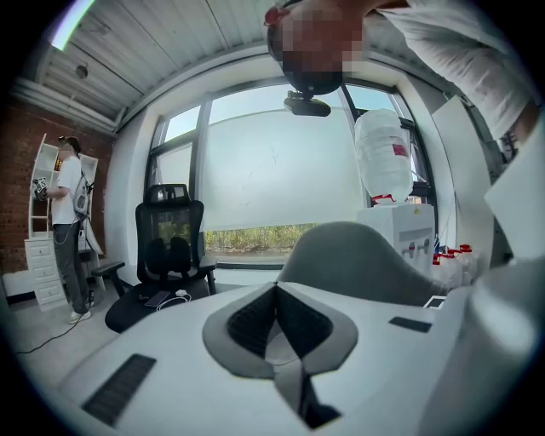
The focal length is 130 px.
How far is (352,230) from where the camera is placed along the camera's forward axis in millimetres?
351

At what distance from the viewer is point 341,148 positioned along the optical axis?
1.060 meters

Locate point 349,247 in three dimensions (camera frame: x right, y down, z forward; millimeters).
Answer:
(223, 85, 339)

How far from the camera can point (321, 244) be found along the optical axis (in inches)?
14.05

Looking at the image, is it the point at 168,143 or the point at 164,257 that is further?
the point at 168,143

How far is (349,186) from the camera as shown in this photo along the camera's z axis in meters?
1.048

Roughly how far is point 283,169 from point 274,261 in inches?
33.70

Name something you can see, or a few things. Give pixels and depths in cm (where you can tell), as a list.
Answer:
- person (65, 221)
- backrest (358, 255): 32.6 cm
- water dispenser (387, 171)

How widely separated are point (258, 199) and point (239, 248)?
1.664ft

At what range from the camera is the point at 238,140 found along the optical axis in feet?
3.969

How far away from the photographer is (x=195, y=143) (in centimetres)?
118.7

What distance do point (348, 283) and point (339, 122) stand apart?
1.476m

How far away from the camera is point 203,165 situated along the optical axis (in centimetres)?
126.7

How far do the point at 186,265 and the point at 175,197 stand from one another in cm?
49.9

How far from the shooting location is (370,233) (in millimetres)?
328

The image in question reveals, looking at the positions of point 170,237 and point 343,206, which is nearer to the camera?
point 170,237

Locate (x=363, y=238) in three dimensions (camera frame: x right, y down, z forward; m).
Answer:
(0.266, 0.058, 0.333)
